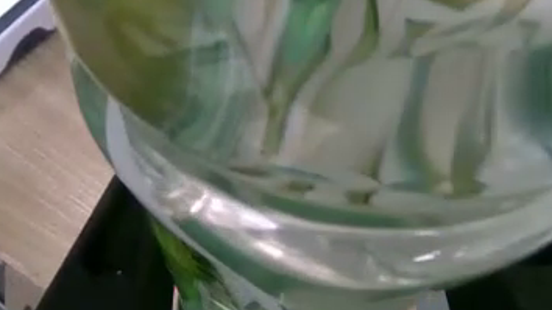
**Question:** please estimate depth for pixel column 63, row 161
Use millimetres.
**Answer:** 430 mm

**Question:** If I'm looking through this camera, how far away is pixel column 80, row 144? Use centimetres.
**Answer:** 44 cm

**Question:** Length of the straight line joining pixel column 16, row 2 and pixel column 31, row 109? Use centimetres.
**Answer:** 9 cm

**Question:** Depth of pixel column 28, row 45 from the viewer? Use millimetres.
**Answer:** 433 mm

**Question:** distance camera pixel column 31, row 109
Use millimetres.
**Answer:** 431 mm

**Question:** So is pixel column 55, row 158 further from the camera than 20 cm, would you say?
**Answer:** yes

